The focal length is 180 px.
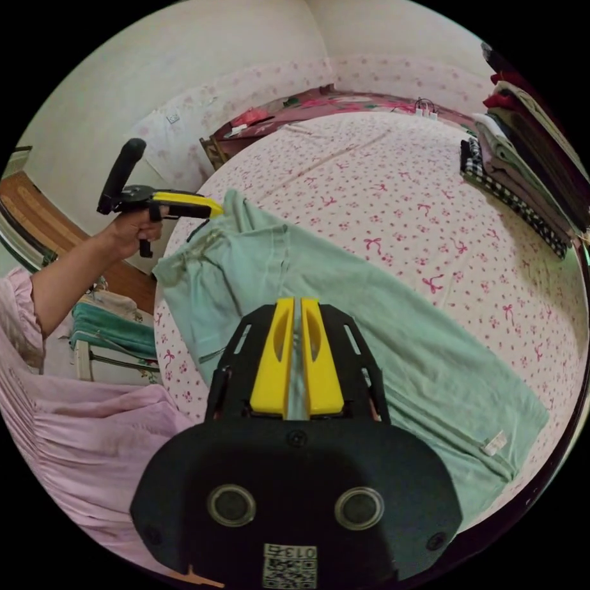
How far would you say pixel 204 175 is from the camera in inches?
54.03

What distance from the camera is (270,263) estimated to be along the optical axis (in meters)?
0.260

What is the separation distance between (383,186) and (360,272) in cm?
20.4

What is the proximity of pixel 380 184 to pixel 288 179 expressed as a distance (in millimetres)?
195

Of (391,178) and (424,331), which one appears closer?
(424,331)

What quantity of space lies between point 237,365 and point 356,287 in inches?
6.81

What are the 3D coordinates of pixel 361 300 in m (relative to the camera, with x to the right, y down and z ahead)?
(0.077, 0.006, 0.199)

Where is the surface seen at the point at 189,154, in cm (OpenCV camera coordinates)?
(-94.0, -127.1, 115.5)

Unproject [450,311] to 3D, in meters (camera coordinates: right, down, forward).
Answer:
(0.186, 0.018, 0.167)

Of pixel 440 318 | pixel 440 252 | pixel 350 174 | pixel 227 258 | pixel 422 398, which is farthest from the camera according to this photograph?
pixel 350 174

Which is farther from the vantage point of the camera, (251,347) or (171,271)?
(171,271)

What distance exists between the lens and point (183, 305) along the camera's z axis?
27.2 centimetres

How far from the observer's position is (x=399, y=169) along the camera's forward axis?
29.1cm

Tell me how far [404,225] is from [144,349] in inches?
35.05

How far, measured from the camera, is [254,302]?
227 millimetres

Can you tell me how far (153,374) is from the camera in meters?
0.531

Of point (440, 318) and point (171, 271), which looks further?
point (171, 271)

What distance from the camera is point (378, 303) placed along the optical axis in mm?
193

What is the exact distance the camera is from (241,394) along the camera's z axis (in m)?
0.061

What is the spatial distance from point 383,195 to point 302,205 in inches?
5.84

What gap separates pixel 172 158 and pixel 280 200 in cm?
164.0

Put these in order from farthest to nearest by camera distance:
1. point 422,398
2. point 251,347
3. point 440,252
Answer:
1. point 440,252
2. point 422,398
3. point 251,347

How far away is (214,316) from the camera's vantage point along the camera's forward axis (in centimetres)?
24.0
